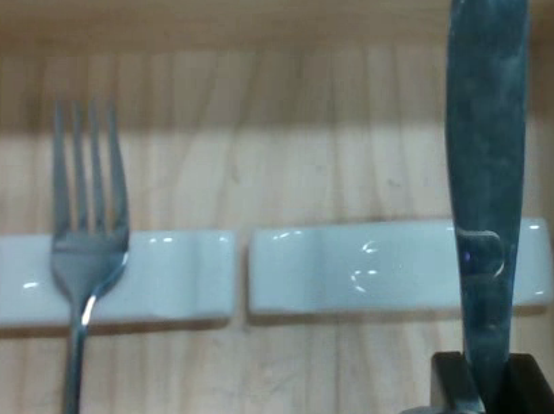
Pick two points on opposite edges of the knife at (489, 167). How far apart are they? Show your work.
True span ~ 1.6 cm
Edge pixels: (448, 167), (523, 168)
Span in the image = sqrt((523 - 448)**2 + (168 - 167)**2) = 75 px
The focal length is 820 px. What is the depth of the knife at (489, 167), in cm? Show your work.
Depth = focal length * true span / span in the image = 820 * 1.6 / 75 = 17.5 cm
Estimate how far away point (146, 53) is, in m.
0.342
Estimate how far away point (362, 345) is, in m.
0.314
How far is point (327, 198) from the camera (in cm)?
32.8
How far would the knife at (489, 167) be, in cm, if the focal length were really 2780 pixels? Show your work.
Depth = focal length * true span / span in the image = 2780 * 1.6 / 75 = 59.3 cm
